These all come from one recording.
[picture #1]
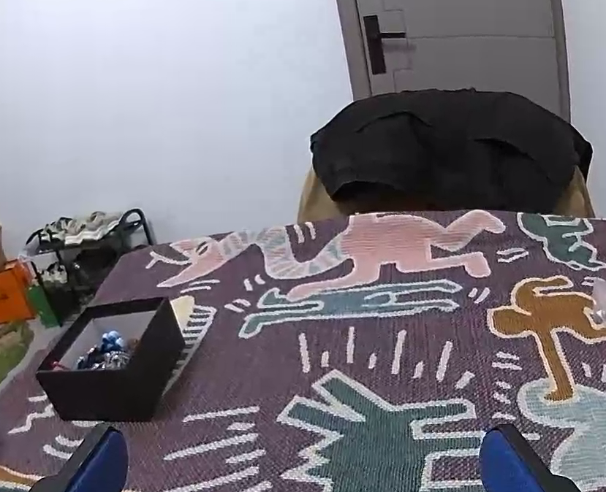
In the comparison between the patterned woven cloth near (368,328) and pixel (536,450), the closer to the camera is pixel (536,450).
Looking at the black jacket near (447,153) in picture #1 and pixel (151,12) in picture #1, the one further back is pixel (151,12) in picture #1.
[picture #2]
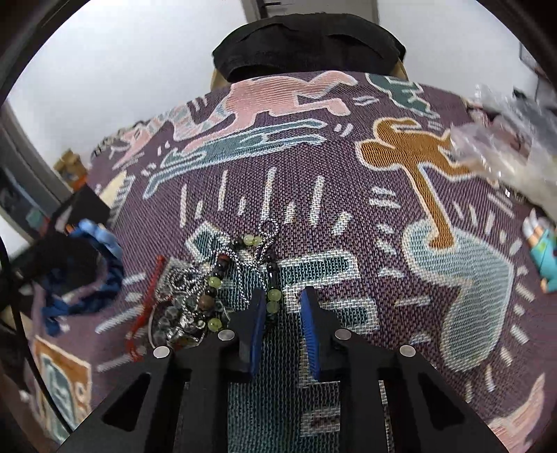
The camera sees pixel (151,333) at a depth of 13 cm.
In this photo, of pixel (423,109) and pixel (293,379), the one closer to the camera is pixel (293,379).
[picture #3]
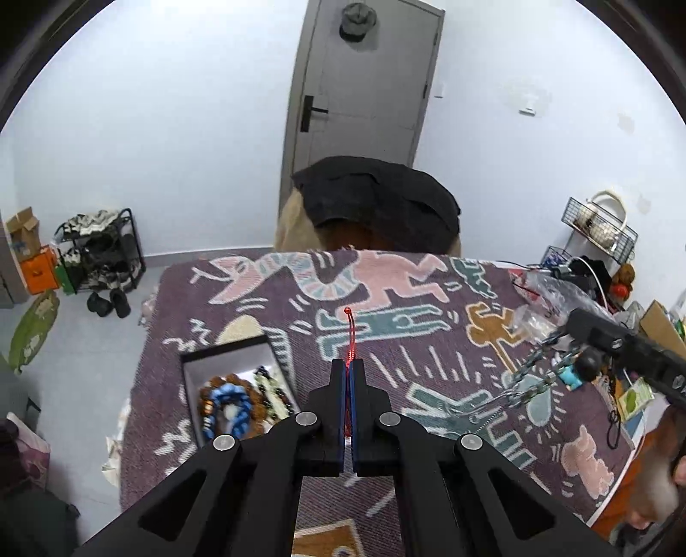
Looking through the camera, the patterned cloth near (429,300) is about 47 cm away.
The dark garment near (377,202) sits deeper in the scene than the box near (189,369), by 43 cm.
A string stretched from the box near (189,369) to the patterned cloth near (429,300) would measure 40 cm.
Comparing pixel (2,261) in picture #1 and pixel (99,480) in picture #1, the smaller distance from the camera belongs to pixel (99,480) in picture #1.
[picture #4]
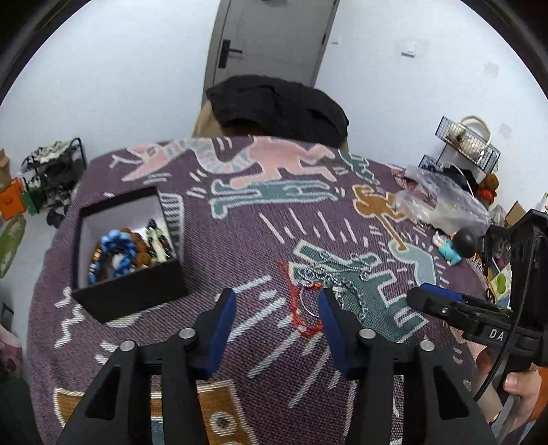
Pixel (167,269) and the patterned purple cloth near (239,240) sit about 12 cm from each other.
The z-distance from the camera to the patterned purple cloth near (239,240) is 26 cm.
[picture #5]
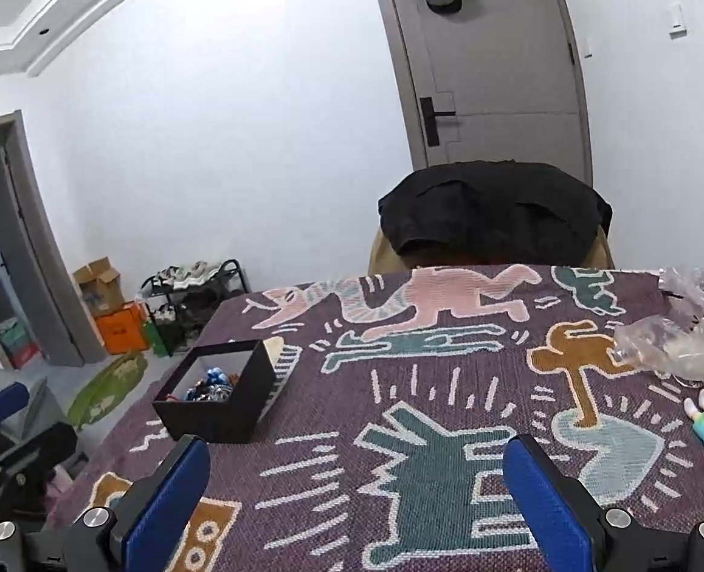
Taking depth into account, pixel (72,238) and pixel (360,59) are 230 cm apart.
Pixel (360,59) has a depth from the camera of 153 cm.
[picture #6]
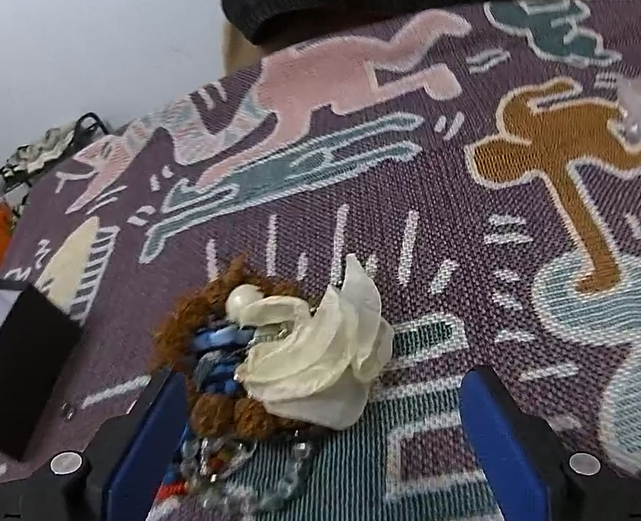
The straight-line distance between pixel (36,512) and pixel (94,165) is 50 cm.
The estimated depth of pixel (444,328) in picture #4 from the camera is 21 cm.
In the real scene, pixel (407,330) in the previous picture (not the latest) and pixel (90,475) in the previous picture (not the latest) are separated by 45 cm, point to point.
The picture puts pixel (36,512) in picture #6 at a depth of 5 cm.
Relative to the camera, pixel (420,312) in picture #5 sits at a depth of 54 cm.
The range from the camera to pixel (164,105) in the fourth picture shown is 115 cm.
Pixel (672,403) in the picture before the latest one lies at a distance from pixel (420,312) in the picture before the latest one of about 37 cm.
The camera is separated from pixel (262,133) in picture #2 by 23 cm.
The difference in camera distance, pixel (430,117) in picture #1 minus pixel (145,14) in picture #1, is -89 cm.
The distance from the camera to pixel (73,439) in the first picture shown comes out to 34 cm.
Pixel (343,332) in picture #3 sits 38 cm from the camera.
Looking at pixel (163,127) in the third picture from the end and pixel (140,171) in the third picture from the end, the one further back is pixel (163,127) in the third picture from the end.
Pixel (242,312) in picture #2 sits 9 cm from the camera.
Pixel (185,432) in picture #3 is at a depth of 22 cm.
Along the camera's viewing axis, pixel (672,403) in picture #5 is 26 cm out.
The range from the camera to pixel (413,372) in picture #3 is 34 cm.
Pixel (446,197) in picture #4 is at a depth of 39 cm.
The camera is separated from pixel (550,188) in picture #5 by 67 cm.
